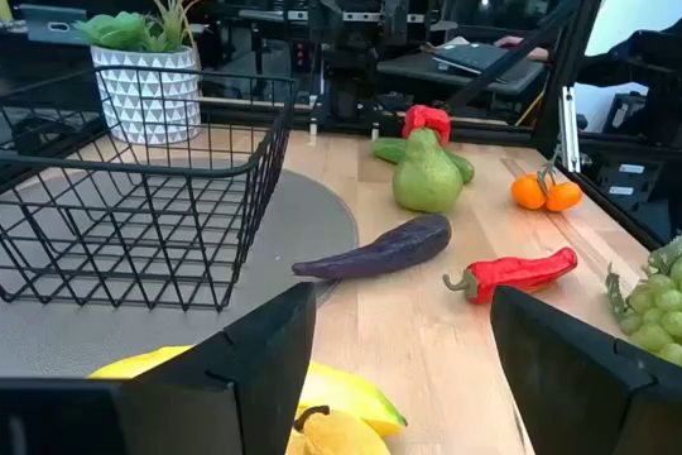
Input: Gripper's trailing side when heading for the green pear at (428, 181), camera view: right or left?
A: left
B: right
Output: A
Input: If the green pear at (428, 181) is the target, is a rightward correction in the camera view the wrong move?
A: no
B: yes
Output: A
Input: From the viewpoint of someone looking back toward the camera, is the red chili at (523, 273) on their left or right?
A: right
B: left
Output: B
